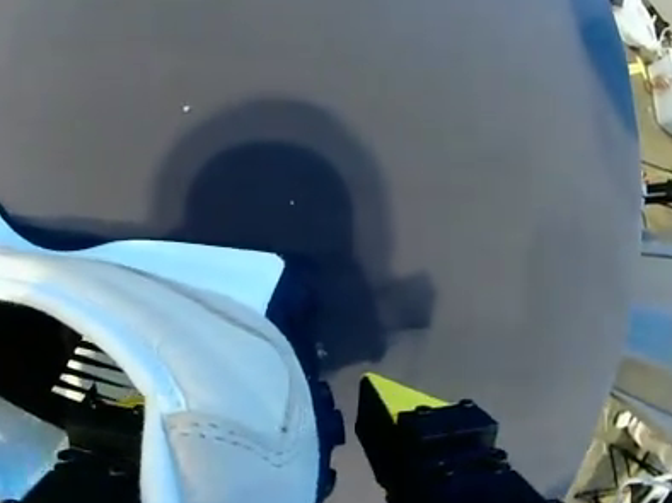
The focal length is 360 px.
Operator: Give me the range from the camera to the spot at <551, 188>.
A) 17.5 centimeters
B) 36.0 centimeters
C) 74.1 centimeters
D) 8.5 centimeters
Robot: A
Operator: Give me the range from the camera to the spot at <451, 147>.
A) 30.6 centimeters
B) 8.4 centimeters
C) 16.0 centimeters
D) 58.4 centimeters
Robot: C
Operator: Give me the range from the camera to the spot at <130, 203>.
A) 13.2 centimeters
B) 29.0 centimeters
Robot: A
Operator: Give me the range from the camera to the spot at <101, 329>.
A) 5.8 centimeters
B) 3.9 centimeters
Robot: A
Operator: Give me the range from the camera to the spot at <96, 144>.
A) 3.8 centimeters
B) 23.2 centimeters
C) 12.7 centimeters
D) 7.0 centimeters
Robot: C
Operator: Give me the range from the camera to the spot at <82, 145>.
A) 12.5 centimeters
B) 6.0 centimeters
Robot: A
